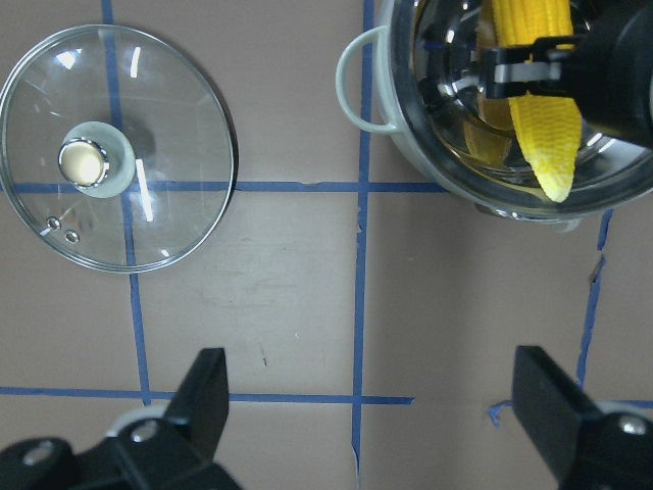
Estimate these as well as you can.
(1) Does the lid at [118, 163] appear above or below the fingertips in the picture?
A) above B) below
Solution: A
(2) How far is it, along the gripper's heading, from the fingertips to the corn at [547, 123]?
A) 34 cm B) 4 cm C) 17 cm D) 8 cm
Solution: C
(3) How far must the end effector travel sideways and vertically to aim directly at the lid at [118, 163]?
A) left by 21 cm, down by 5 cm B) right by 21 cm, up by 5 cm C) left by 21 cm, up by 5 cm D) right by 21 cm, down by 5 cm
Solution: C
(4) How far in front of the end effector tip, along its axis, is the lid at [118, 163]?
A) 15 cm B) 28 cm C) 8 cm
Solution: B
